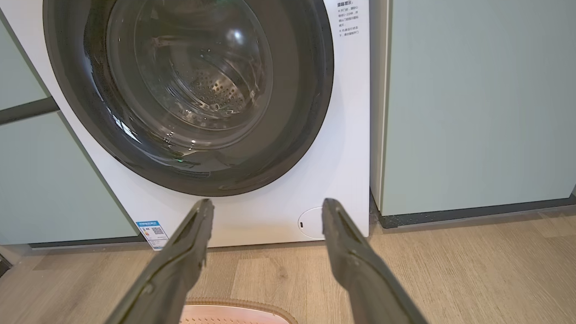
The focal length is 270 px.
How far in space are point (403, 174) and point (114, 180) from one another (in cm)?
65.7

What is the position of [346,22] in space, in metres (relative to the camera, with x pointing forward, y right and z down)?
(0.427, 0.090, -0.218)

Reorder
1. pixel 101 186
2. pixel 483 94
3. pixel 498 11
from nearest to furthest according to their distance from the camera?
pixel 498 11 → pixel 483 94 → pixel 101 186

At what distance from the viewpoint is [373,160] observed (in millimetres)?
591

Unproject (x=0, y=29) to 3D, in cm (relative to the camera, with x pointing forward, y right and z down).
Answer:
(42.2, -52.4, -24.4)

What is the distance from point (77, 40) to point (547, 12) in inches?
30.40

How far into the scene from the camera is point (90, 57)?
441mm

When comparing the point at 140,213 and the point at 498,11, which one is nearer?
the point at 498,11

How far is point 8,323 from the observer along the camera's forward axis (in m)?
0.65

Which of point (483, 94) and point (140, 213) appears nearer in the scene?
point (483, 94)

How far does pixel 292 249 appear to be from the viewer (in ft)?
2.36

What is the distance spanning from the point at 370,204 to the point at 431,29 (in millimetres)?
397

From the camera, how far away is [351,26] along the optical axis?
43.0cm

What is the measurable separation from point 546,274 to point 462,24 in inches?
21.04

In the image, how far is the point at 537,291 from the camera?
54.7 centimetres

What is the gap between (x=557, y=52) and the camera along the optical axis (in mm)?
470

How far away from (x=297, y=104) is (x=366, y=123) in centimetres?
14.3

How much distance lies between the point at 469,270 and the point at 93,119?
843 mm

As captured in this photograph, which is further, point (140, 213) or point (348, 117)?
point (140, 213)

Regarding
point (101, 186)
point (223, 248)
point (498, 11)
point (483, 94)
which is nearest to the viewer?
point (498, 11)

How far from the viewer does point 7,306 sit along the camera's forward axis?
69.6cm

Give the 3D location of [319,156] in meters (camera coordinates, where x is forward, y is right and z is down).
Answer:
(0.558, 0.062, -0.012)

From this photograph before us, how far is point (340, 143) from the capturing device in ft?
1.78
